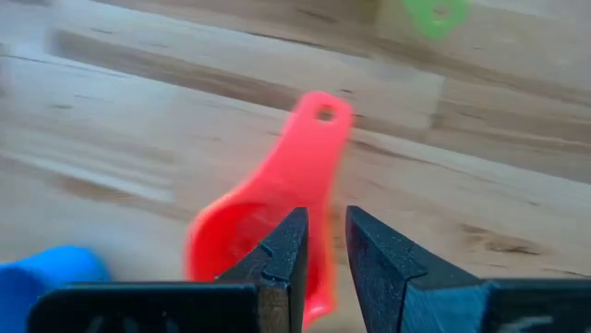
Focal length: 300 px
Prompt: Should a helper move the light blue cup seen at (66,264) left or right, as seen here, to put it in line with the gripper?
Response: right

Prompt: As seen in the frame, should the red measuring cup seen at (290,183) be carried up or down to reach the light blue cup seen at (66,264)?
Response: down

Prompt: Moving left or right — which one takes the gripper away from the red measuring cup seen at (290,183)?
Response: right

